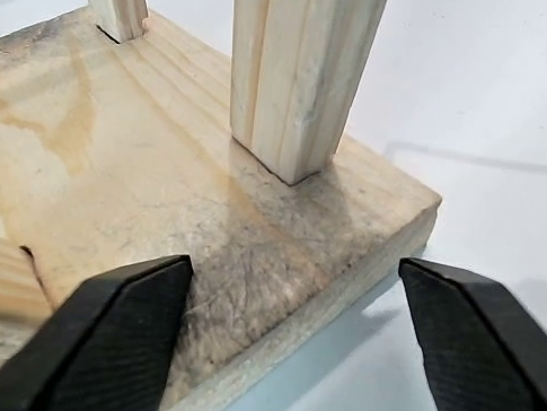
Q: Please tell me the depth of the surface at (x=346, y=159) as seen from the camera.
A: 0.134 metres
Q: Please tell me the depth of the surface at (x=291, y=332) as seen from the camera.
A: 0.093 metres
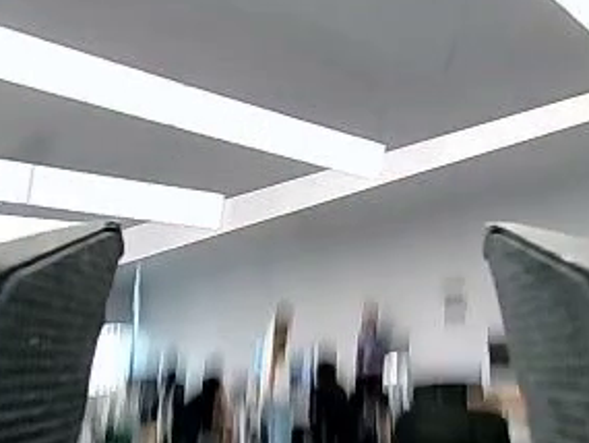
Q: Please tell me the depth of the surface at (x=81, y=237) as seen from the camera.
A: 0.086 metres
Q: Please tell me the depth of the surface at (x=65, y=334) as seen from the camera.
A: 0.080 metres
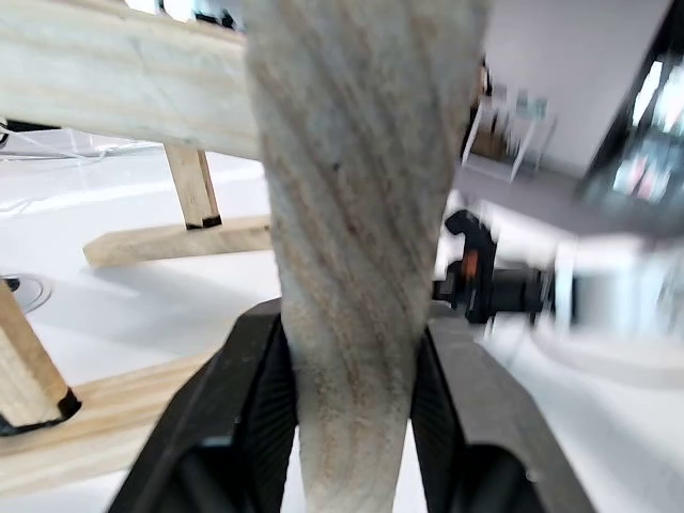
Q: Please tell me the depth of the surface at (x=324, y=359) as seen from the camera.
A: 0.066 metres
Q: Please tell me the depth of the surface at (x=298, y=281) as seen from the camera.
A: 0.060 metres
